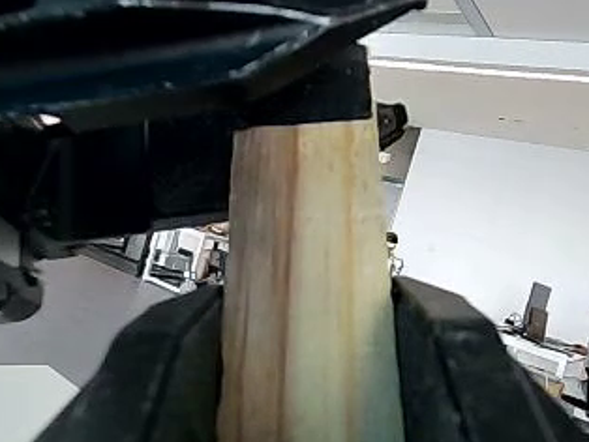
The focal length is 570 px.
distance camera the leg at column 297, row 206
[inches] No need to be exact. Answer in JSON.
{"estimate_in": 3}
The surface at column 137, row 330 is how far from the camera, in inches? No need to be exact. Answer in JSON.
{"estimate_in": 3}
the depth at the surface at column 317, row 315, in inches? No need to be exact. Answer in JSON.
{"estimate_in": 3}
